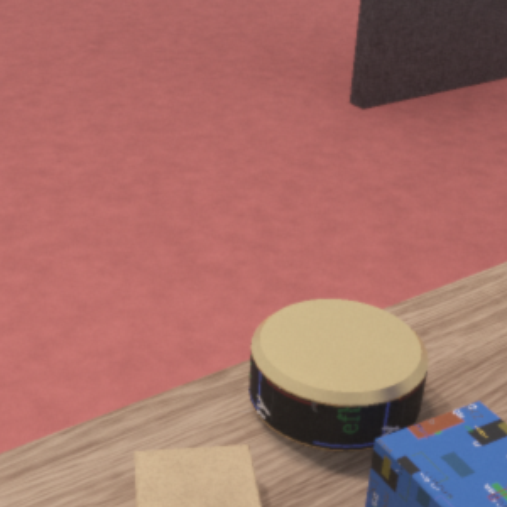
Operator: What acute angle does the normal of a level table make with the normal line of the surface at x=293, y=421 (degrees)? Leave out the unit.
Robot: 90
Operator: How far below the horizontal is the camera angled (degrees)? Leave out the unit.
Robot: 29
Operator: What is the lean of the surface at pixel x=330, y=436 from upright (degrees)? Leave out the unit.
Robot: 0
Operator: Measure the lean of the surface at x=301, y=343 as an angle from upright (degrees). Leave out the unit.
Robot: 90
